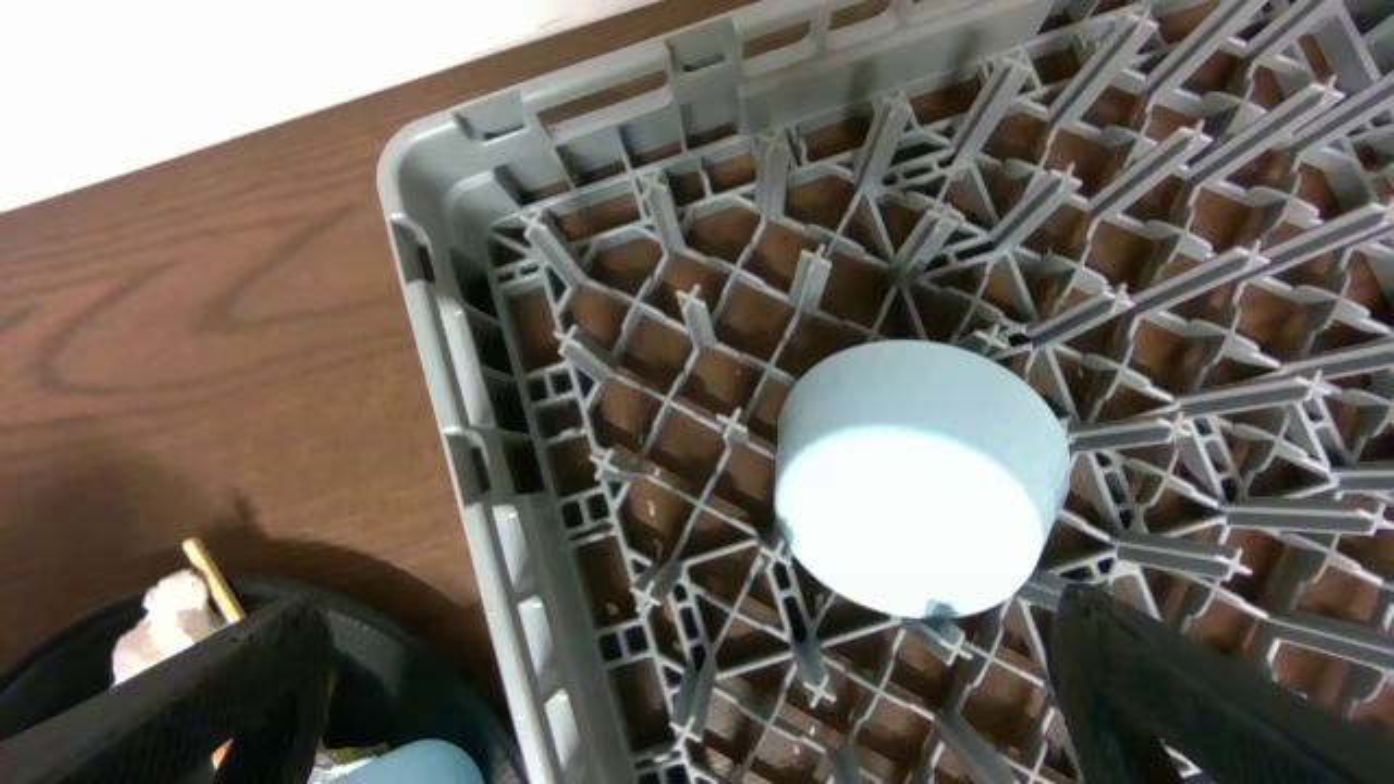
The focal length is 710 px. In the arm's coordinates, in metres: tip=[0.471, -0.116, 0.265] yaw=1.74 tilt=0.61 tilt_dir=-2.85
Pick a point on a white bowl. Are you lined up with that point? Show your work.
White bowl: at (922, 475)
Going straight down, the gripper lands at: (735, 553)
Offset right in the picture: about 0.068 m
Offset up in the picture: about 0.033 m
Picture right, in the arm's axes = (cos(yaw), sin(yaw)) = (cos(1.74), sin(1.74)) = (-0.168, 0.986)
Picture up, in the arm's axes = (-sin(yaw), cos(yaw)) = (-0.986, -0.168)
Move = offset right * picture right + offset up * picture up = 0.068 * (-0.168, 0.986) + 0.033 * (-0.986, -0.168) = (-0.044, 0.062) m
Target = tip + move = (0.471, -0.116) + (-0.044, 0.062) = (0.427, -0.054) m
Length of the move = sqrt((-0.044)^2 + 0.062^2) = 0.076 m
Lined up (within 0.02 m)? 0.076 >= 0.02, so no
